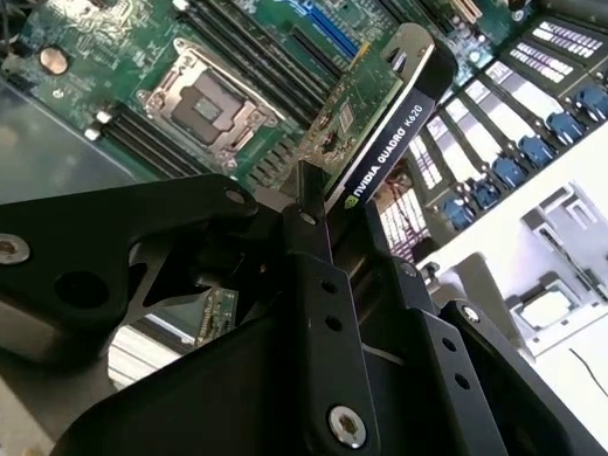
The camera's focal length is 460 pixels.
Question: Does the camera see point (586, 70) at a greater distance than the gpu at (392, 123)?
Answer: Yes

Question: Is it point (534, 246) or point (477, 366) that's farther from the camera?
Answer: point (534, 246)

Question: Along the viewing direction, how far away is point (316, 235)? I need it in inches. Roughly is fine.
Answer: 4

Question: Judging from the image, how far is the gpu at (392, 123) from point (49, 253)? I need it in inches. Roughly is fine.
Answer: 4

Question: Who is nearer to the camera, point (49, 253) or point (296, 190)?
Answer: point (49, 253)

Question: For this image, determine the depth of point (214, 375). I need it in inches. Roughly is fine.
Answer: 3

